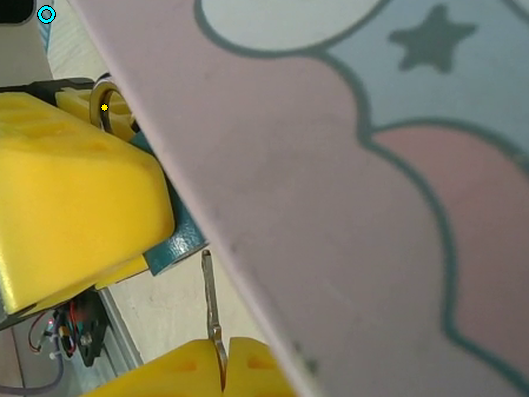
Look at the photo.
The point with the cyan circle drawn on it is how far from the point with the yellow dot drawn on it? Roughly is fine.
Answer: I get 617 millimetres.
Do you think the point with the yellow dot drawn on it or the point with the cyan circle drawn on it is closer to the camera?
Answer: The point with the yellow dot drawn on it sits closer.
